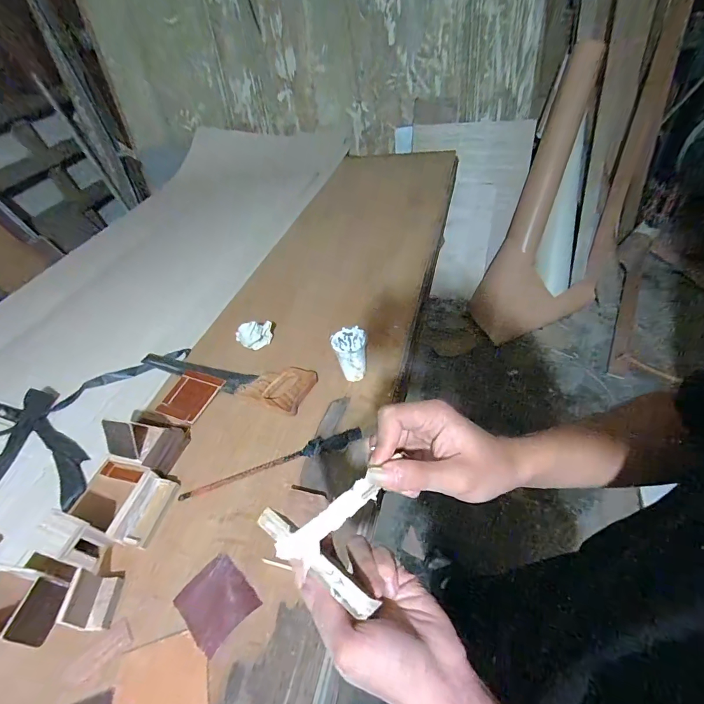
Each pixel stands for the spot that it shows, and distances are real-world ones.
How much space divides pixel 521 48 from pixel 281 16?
1.19 m

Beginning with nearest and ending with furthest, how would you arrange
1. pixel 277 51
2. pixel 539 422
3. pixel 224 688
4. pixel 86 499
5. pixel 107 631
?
1. pixel 224 688
2. pixel 107 631
3. pixel 86 499
4. pixel 539 422
5. pixel 277 51

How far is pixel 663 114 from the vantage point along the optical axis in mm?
1801

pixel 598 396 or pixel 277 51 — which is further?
pixel 277 51

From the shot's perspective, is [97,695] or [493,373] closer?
[97,695]

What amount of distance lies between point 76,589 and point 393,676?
18.77 inches

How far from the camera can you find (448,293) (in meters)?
2.21

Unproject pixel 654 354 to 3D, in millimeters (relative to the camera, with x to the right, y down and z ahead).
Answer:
(1368, 10, 1705)

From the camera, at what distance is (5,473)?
2.233 ft

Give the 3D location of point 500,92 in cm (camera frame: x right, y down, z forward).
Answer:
(79.9, -139.4, 202.2)

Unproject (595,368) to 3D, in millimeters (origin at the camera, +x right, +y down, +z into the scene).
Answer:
(1109, 74, 1714)

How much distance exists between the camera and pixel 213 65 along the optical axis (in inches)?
81.14

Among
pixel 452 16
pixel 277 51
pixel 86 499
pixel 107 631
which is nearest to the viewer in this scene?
pixel 107 631

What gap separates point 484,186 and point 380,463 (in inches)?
79.42

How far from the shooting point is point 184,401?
2.541ft

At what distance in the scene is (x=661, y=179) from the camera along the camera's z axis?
205.4 cm

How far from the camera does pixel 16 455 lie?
0.70m

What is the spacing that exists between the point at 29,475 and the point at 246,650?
1.742ft

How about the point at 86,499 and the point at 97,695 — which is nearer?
the point at 97,695

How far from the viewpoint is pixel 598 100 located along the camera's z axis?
1439 mm

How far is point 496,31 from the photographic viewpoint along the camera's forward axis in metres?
1.86

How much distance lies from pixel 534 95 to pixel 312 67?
115.9 centimetres

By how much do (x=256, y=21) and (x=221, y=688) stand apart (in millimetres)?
2603
